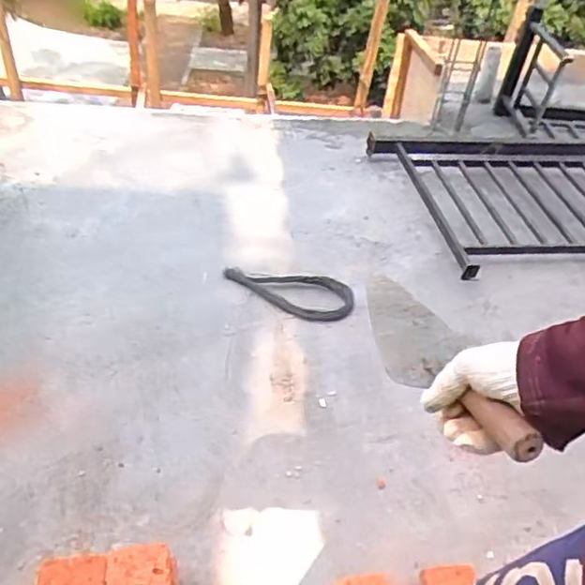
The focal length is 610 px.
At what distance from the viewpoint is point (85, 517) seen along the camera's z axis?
48.39 inches

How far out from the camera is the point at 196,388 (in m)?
1.522

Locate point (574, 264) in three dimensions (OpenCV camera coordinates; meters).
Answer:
(0.939, -0.092, 2.025)

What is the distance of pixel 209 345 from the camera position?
1.624 meters

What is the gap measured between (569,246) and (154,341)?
1447 mm

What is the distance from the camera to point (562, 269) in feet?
6.573

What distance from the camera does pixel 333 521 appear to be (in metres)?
1.274

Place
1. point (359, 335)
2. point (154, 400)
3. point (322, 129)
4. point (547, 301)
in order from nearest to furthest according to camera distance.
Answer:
point (154, 400), point (359, 335), point (547, 301), point (322, 129)

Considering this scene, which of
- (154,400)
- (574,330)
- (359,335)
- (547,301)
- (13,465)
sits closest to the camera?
(574,330)

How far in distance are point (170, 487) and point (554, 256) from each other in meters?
1.481

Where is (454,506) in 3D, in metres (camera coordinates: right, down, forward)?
(0.357, 0.472, 1.340)

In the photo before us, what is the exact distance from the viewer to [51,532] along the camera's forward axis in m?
1.196

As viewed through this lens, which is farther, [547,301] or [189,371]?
[547,301]

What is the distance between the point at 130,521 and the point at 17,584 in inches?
8.81

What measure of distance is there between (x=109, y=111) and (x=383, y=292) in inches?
82.14

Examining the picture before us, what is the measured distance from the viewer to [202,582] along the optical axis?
116.5 centimetres

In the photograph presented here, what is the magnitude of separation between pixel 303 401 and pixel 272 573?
0.431 metres

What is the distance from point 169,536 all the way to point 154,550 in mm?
195

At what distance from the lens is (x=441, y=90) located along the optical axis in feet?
8.856

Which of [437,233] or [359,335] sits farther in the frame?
[437,233]

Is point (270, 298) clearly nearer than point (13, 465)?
No

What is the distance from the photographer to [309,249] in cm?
197.2

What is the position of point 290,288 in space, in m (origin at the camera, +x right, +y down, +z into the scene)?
(-0.007, -0.013, 1.819)
